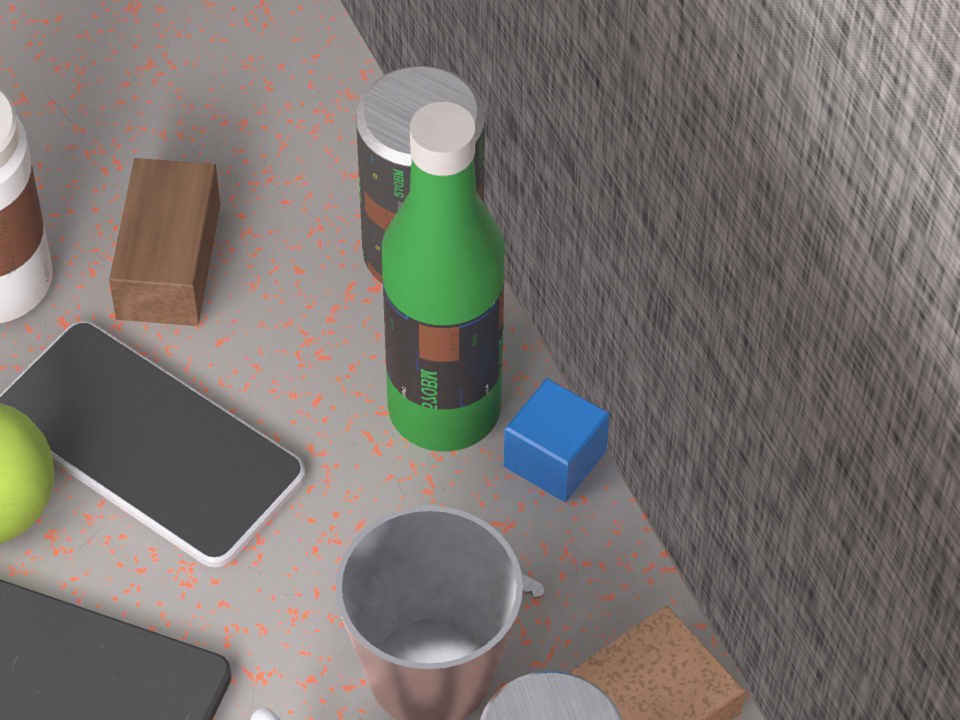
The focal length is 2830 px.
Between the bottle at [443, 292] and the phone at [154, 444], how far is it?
0.7 feet
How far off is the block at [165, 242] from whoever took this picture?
4.9 feet
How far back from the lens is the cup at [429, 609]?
4.6 feet
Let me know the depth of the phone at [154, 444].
4.8 feet
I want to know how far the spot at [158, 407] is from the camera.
4.8 feet
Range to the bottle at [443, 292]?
4.5 feet
